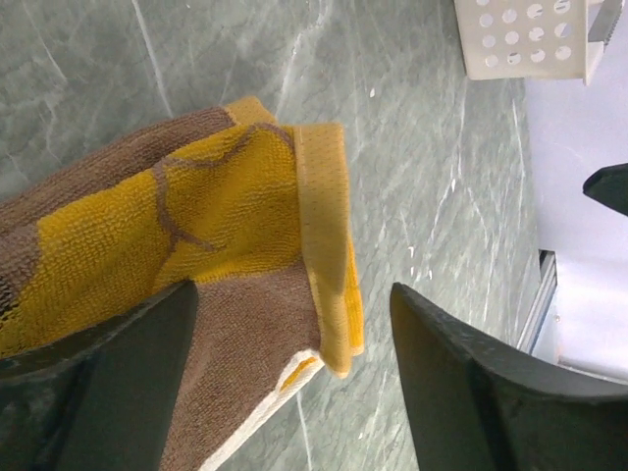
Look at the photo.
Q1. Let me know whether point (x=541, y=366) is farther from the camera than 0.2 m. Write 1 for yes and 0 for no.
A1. 0

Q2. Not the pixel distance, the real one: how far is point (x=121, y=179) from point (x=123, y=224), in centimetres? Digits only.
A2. 1.9

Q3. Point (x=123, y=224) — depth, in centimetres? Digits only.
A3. 11.7

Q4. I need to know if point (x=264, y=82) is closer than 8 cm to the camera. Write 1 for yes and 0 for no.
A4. 0

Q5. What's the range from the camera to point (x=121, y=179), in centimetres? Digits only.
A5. 12.8

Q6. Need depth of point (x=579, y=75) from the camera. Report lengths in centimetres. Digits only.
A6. 28.4

